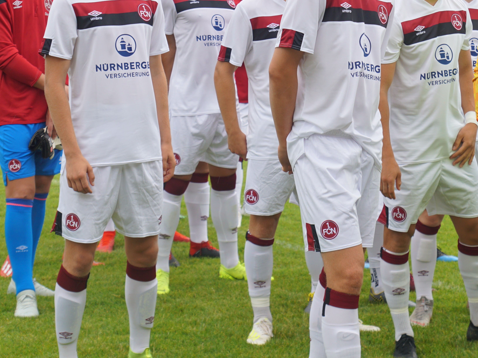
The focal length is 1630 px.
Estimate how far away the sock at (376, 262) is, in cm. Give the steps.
Edge pixels: (376, 221), (375, 295)
Physical size: about 34.6 cm
Apparent size = sqrt((376 - 375)^2 + (295 - 221)^2) = 74 px
Depth = focal length * physical size / apparent size = 1630 * 34.6 / 74 = 762.1 cm
